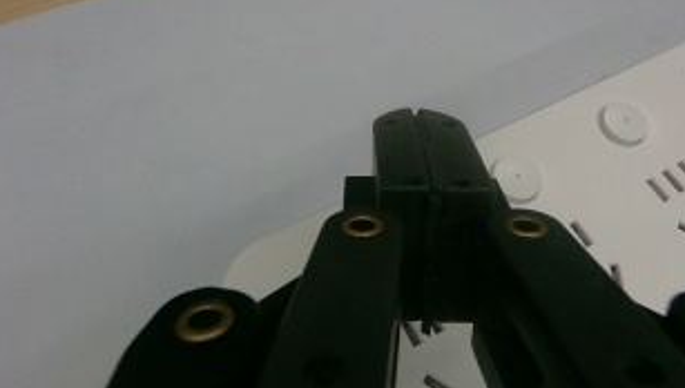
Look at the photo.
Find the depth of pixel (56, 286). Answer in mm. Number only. 162
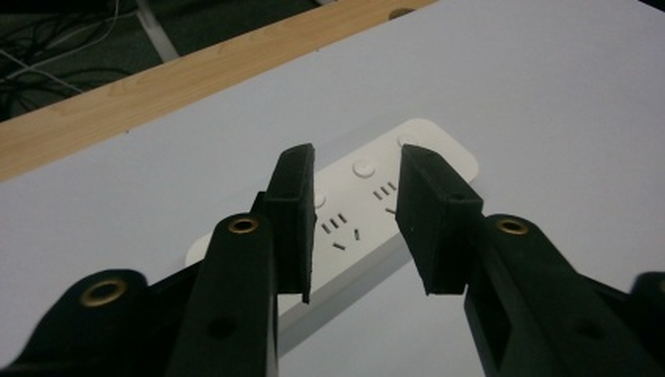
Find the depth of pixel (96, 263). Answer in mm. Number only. 232
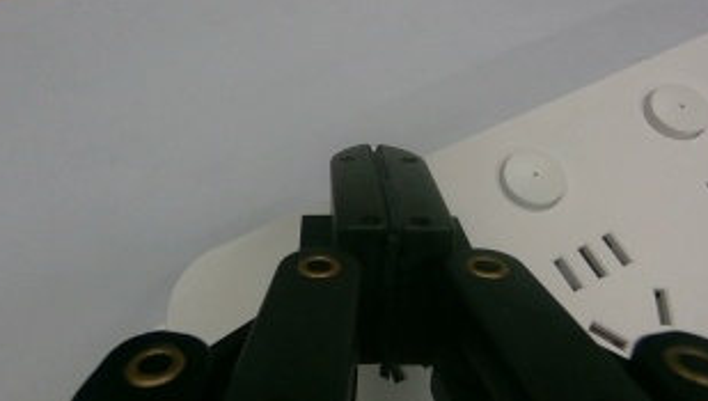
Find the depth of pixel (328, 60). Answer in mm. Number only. 178
